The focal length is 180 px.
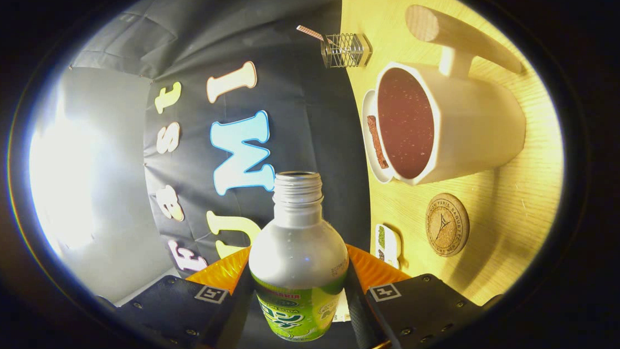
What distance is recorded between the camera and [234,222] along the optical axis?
708mm

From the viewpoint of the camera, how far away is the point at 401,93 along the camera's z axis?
0.095m

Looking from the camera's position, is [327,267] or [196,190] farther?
[196,190]

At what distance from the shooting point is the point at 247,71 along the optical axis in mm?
655

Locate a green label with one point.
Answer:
(295, 314)

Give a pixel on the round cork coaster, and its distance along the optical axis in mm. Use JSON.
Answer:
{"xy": [447, 224], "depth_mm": 151}

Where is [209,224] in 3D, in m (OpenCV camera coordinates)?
(-0.470, 0.274, 0.736)

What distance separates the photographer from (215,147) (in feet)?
2.300

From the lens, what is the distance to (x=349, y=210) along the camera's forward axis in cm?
62.9

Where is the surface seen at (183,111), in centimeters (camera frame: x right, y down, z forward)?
(-65.8, -38.5, 73.0)

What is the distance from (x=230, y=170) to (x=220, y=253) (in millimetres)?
483

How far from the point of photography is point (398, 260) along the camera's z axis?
30.3 cm

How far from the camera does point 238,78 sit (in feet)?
2.178

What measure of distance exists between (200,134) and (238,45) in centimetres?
57.9

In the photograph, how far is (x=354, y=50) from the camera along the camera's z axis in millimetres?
287

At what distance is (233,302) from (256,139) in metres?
0.665

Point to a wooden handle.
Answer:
(485,44)

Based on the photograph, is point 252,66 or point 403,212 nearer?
point 403,212

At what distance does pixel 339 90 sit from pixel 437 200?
58.4 centimetres

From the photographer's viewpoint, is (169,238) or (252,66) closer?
(252,66)
